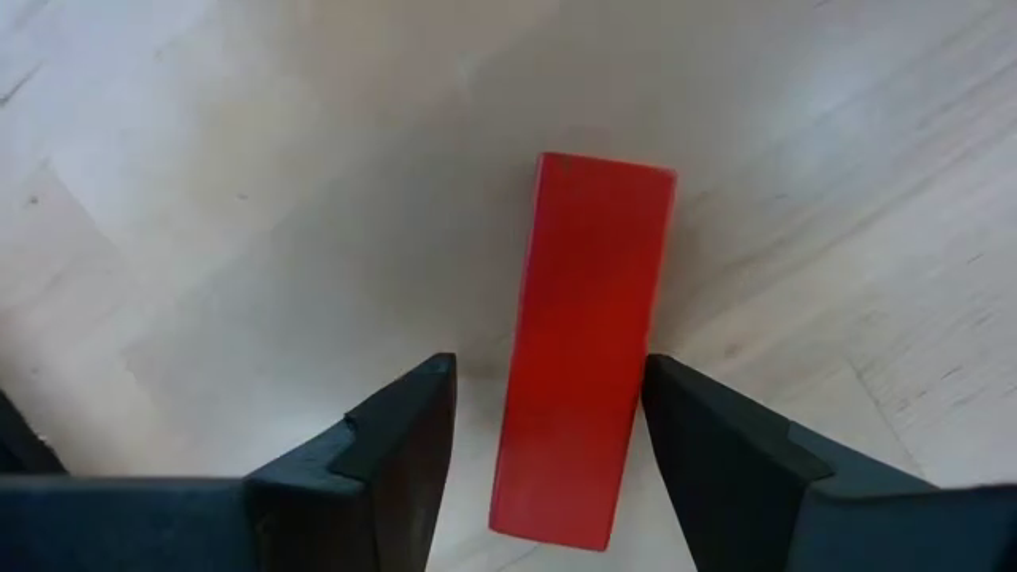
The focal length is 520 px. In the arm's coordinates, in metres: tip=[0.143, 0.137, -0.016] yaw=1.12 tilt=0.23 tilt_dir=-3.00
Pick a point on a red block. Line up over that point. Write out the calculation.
Red block: pixel (580, 343)
Going straight down, the gripper lands at: (559, 380)
Gap right in the image ≈ 0.004 m
Gap up in the image ≈ 0.012 m
Image right, in the arm's axes = (cos(yaw), sin(yaw)) = (cos(1.12), sin(1.12)) = (0.436, 0.900)
Image up, in the arm's axes = (-sin(yaw), cos(yaw)) = (-0.900, 0.436)
Move = gap right × image right + gap up × image up = 0.004 × (0.436, 0.900) + 0.012 × (-0.900, 0.436) = (-0.009, 0.009) m
Goal = tip + move = (0.143, 0.137) + (-0.009, 0.009) = (0.134, 0.146) m
Length of the move = √((-0.009)² + 0.009²) = 0.013 m
Lined up before moving (within 0.02 m)? 0.013 < 0.02, so yes
